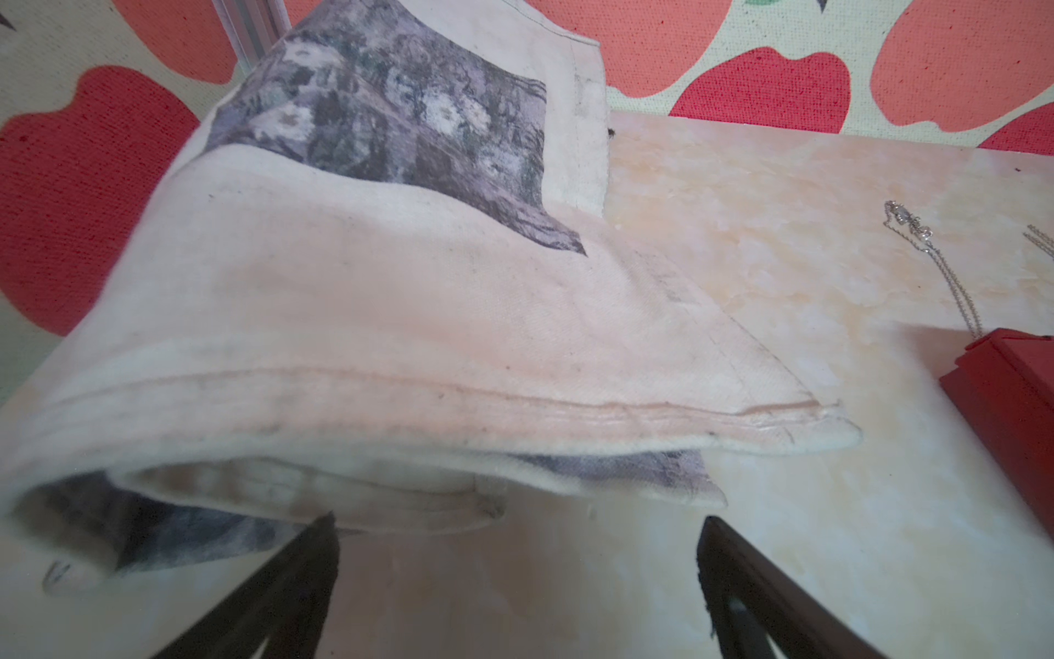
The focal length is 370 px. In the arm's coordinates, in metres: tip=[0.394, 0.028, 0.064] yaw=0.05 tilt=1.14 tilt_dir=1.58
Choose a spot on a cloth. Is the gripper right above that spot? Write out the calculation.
Cloth: pixel (379, 328)
Spot straight below the gripper: (510, 563)
Error right in the image ~ -0.036 m
Error up in the image ~ 0.033 m
Image right, in the arm's axes = (cos(yaw), sin(yaw)) = (cos(0.05), sin(0.05)) = (0.999, 0.050)
Image up, in the arm's axes = (-sin(yaw), cos(yaw)) = (-0.050, 0.999)
Move = error right * image right + error up * image up = -0.036 * (0.999, 0.050) + 0.033 * (-0.050, 0.999) = (-0.038, 0.031) m
Target = tip + move = (0.394, 0.028) + (-0.038, 0.031) = (0.356, 0.059) m
Length of the move = sqrt((-0.038)**2 + 0.031**2) = 0.049 m
Lined up (within 0.02 m)? 0.049 >= 0.02, so no
